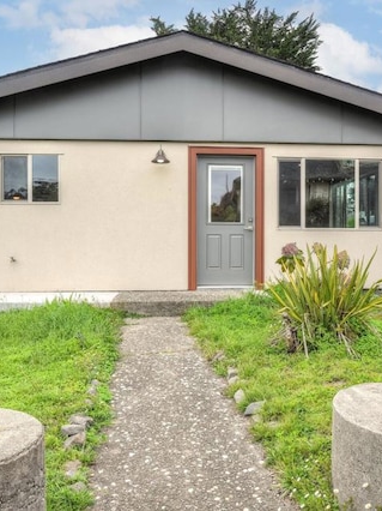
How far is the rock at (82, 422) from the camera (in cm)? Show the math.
Endpoints: (69, 417), (92, 424)
Actual size ≈ 15.1 cm
Apparent size = √((92 - 69)² + (424 - 417)²) = 24 px
Focal length ≈ 480 px
Distance = focal length × actual size / apparent size = 480 × 15.1 / 24 = 302.0 cm
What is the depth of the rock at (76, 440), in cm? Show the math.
Endpoints: (63, 441), (86, 439)
Actual size ≈ 13.2 cm
Apparent size = √((86 - 63)² + (441 - 439)²) = 23 px
Distance = focal length × actual size / apparent size = 480 × 13.2 / 23 = 275.5 cm
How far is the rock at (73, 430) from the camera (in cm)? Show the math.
Endpoints: (60, 432), (85, 427)
Actual size ≈ 15.2 cm
Apparent size = √((85 - 60)² + (432 - 427)²) = 25 px
Distance = focal length × actual size / apparent size = 480 × 15.2 / 25 = 291.8 cm
